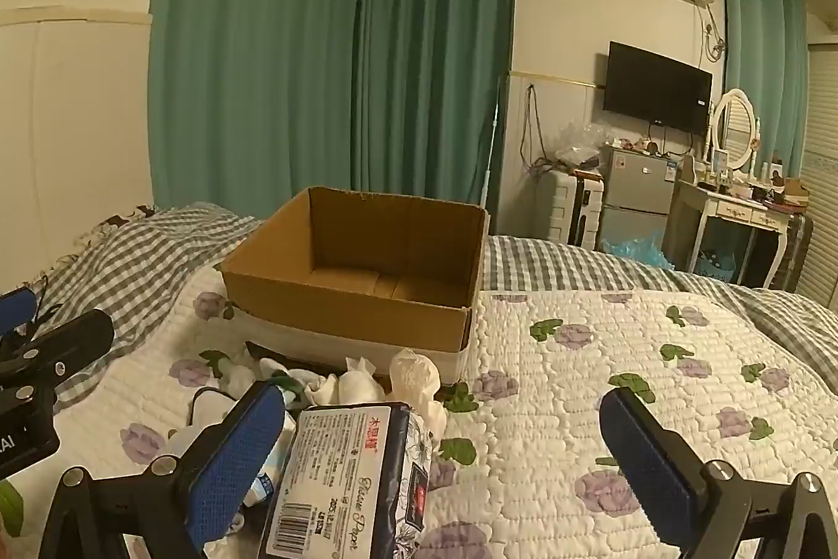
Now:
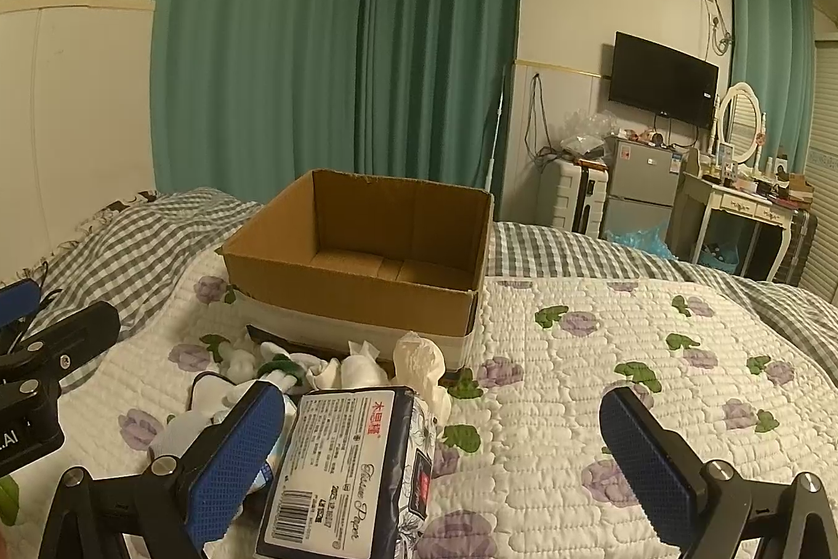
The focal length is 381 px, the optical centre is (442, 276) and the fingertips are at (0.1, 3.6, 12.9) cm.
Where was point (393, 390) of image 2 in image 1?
[390, 406]
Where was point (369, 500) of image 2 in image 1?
[367, 512]
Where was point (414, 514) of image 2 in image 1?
[411, 526]
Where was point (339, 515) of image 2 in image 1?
[338, 527]
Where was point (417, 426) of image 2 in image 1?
[413, 441]
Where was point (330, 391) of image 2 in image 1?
[328, 406]
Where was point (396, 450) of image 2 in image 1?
[392, 464]
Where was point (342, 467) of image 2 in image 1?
[340, 480]
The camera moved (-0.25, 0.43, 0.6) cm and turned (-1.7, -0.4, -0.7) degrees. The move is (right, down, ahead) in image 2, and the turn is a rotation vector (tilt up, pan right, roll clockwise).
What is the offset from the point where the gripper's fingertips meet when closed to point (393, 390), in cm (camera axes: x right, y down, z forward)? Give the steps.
Same point in image 1: (390, 406)
Lens distortion: small
Corrected for the turn = (390, 406) rotated by (1.7, 0.4, 0.7) degrees = (392, 393)
Parallax in y = 393 − 390 = 3 px, too small to triangulate
Estimated depth ≈ 21.2 cm
Right of the camera ≈ -2.8 cm
Down from the camera ≈ 6.6 cm
From the fingertips = (right, down, depth) − fingertips = (-2.8, 6.6, 21.2) − (0.1, 3.6, 12.9) = (-2.9, 3.0, 8.3) cm
Between the fingers? no
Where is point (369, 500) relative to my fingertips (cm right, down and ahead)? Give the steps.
Same point in image 1: (367, 512)
Lens distortion: too large to triangulate
Estimated depth ≈ 15.9 cm
Right of the camera ≈ -3.6 cm
Down from the camera ≈ 10.8 cm
From the fingertips = (right, down, depth) − fingertips = (-3.6, 10.8, 15.9) − (0.1, 3.6, 12.9) = (-3.7, 7.2, 3.0) cm
Between the fingers? no
